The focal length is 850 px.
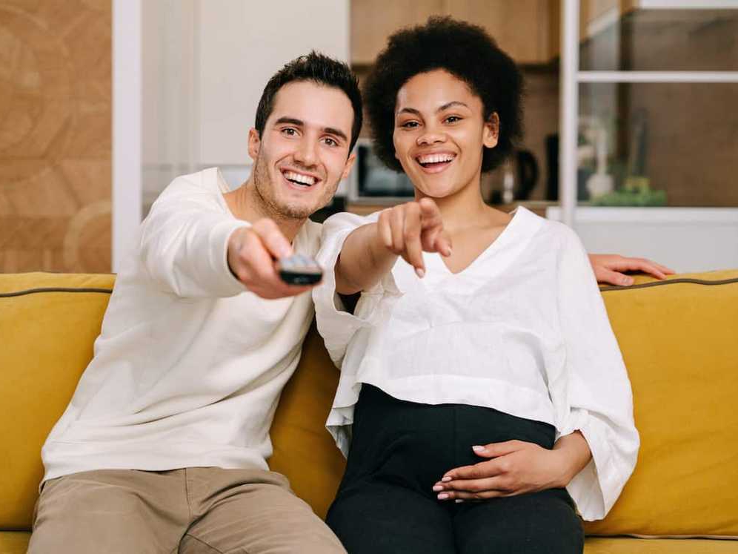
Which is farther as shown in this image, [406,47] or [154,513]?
[406,47]

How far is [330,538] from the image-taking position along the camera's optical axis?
1.17 meters

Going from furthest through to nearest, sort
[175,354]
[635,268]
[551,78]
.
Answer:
[551,78]
[635,268]
[175,354]

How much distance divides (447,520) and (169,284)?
537 millimetres

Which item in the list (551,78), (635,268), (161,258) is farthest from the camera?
(551,78)

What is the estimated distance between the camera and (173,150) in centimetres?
341

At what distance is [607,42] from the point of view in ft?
11.5

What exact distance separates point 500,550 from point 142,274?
69cm

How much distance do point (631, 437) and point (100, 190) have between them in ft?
7.14

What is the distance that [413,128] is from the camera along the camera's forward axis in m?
1.56

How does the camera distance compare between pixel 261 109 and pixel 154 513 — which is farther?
pixel 261 109

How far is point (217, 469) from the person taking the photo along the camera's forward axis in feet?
4.32

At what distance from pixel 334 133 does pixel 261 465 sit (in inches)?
22.3

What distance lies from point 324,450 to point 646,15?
273cm

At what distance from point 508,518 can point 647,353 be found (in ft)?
1.51

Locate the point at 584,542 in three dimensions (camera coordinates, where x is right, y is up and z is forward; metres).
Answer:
(0.36, -0.44, 1.42)

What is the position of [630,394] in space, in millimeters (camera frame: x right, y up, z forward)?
(421, -189, 1371)

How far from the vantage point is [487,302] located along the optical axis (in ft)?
4.57

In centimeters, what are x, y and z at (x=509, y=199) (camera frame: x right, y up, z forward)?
(82, 45, 497)

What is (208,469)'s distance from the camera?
1313 mm

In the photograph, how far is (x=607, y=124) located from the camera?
3531mm

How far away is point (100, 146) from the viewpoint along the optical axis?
2952 millimetres

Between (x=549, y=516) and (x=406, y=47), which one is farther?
(x=406, y=47)
